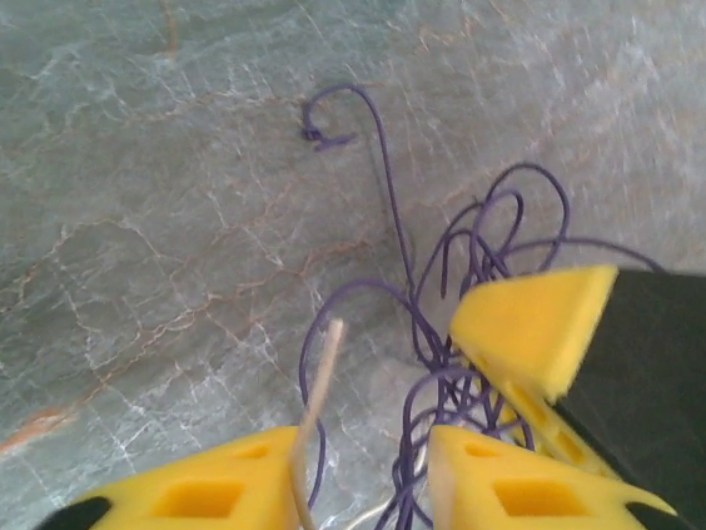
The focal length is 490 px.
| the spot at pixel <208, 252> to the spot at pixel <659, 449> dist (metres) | 0.127 |
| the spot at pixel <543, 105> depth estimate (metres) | 0.259 |
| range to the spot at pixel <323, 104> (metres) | 0.181 |
